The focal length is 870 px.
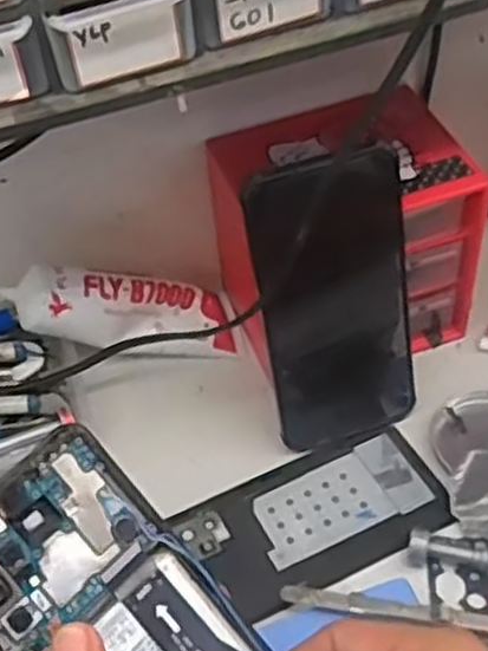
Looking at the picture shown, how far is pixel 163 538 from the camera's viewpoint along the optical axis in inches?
12.55

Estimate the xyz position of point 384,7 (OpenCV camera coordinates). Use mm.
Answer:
(53, -121, 339)

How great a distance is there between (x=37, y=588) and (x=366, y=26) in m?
0.240

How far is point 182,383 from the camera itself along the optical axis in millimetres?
530

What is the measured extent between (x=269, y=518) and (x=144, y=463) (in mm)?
81

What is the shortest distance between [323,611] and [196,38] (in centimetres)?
26.2

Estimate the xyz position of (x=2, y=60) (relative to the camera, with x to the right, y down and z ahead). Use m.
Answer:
(-0.085, -0.093, 0.304)

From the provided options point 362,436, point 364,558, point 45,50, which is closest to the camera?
point 45,50

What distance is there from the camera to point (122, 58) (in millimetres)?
316

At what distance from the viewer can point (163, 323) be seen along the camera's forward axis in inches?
20.95

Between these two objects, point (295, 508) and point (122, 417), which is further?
point (122, 417)

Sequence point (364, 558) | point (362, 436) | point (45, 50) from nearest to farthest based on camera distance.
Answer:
point (45, 50) → point (364, 558) → point (362, 436)

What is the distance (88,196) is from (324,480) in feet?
0.690

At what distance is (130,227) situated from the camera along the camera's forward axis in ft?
1.713

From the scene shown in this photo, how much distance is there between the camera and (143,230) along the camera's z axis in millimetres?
526

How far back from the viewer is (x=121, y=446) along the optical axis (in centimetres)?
50.4

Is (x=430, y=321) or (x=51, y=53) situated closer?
(x=51, y=53)

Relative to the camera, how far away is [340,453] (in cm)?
48.9

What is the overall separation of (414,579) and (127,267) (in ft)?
0.798

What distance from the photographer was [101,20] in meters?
0.303

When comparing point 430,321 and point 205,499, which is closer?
point 205,499

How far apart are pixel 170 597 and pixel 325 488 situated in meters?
0.176

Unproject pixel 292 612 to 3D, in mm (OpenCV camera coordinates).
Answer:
(23, 138, 420)
